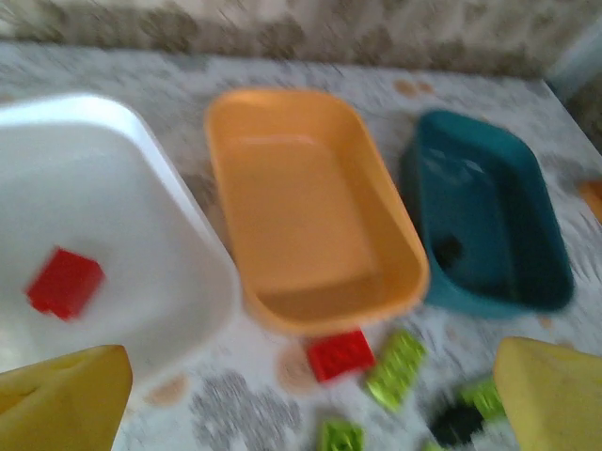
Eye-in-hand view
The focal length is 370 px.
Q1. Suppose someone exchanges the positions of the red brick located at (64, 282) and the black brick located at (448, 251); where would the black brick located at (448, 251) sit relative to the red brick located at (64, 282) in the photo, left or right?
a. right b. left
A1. b. left

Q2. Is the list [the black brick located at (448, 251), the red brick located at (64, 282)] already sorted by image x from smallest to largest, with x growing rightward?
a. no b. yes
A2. a. no

